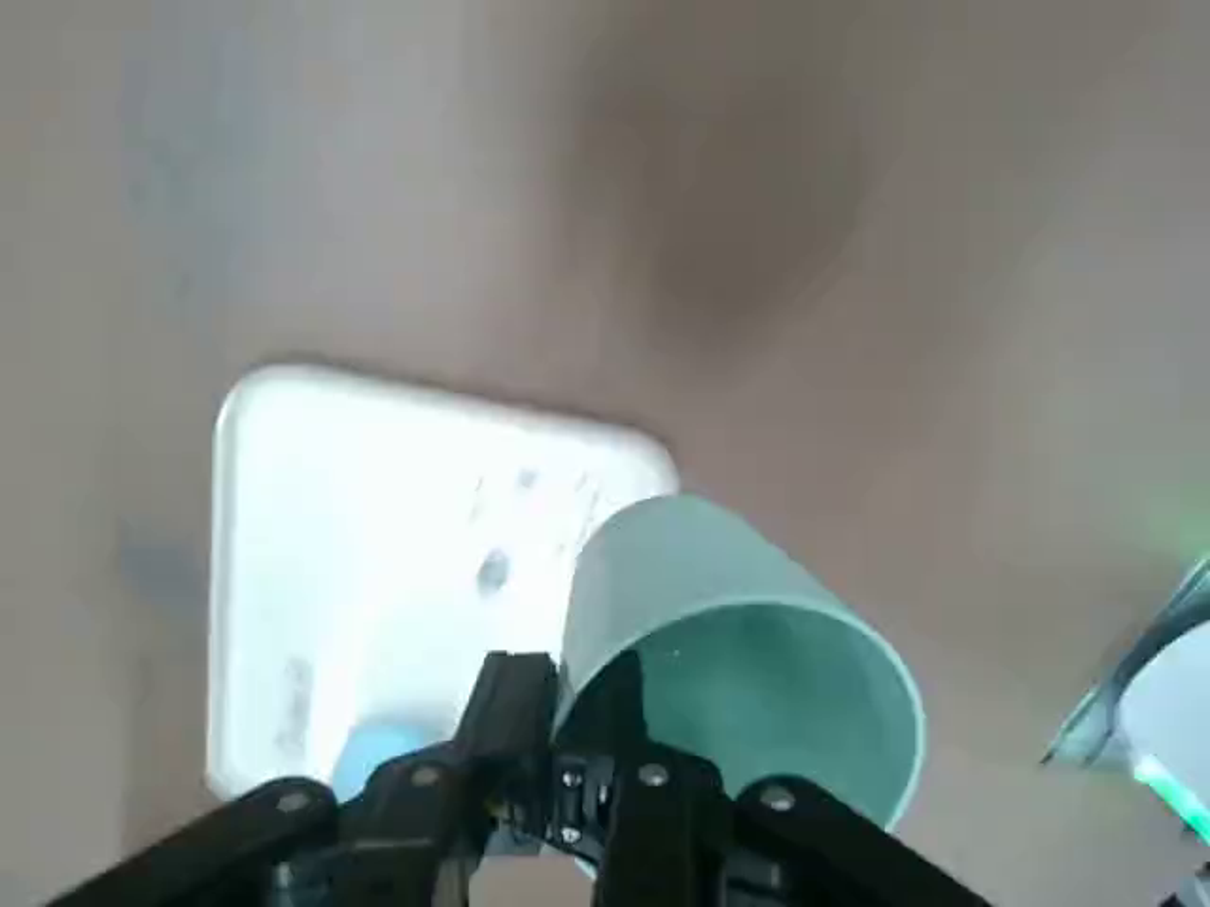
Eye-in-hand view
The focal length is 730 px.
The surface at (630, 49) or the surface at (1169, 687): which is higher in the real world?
the surface at (1169, 687)
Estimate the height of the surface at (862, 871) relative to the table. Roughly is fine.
28 centimetres
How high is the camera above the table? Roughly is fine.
32 centimetres
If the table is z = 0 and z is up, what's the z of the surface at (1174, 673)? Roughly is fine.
2 centimetres
